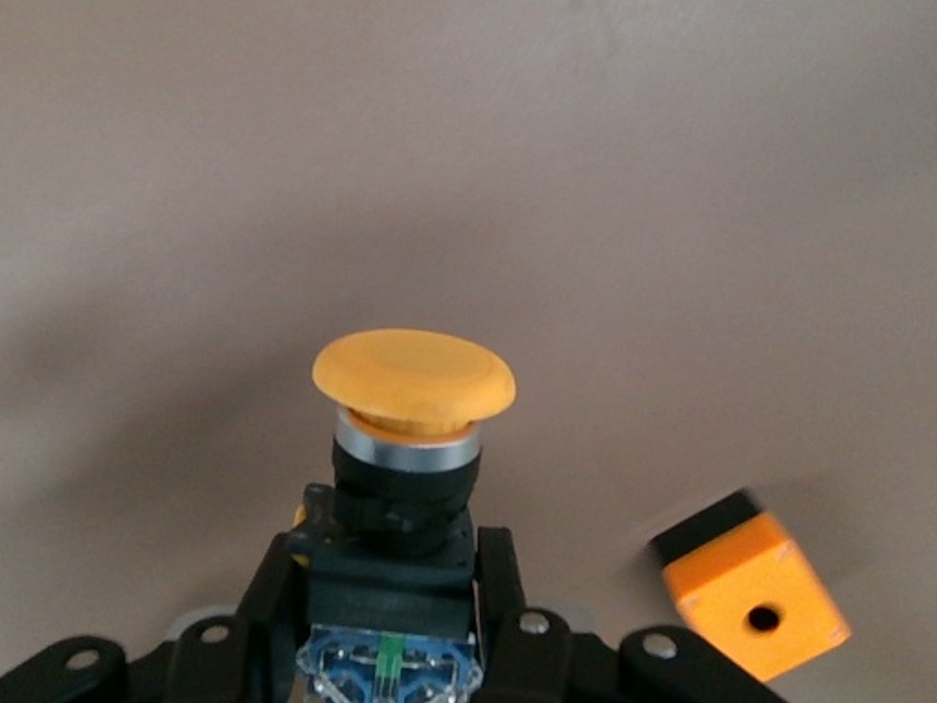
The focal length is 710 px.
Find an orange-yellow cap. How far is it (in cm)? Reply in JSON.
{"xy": [416, 382], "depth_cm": 14.0}
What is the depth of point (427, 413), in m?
0.135
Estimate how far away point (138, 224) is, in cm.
42.9
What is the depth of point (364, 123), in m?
0.409
